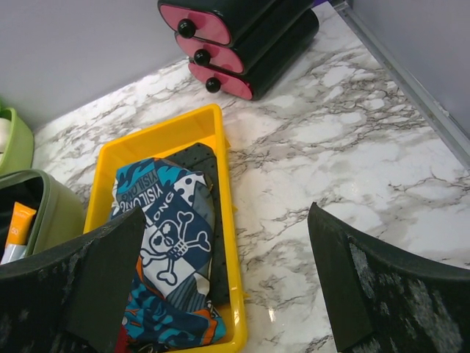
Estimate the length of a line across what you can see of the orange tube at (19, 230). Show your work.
Physical size: about 7.2 cm
Opposite edges: (16, 244), (25, 206)
Size in the image = sqrt((25 - 16)^2 + (244 - 206)^2) = 39 px
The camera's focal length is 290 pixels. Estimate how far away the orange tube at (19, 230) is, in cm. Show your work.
Depth = focal length * physical size / size in the image = 290 * 7.2 / 39 = 53.5 cm
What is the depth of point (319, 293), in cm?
34.7
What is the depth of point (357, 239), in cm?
9.9
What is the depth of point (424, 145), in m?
0.392
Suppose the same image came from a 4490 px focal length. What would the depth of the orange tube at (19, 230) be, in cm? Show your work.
Depth = focal length * physical size / size in the image = 4490 * 7.2 / 39 = 828.9 cm
